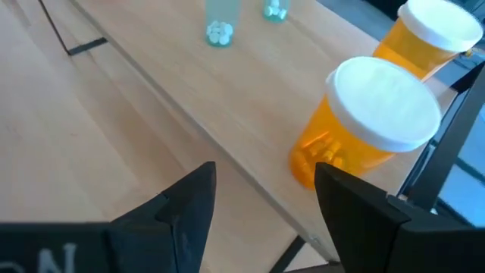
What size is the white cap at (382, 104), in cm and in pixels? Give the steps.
Real span ≈ 4.7 cm
Edges: (334, 71), (430, 137)
Span in the image = sqrt((430 - 334)^2 + (137 - 71)^2) = 116 px
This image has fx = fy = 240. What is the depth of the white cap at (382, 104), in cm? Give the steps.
Depth = focal length * real span / span in the image = 240 * 4.7 / 116 = 9.7 cm
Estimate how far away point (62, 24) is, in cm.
38.9
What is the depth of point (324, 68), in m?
0.209
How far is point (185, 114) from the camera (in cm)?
16.6
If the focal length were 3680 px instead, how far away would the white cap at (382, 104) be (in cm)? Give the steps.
Depth = focal length * real span / span in the image = 3680 * 4.7 / 116 = 149.1 cm
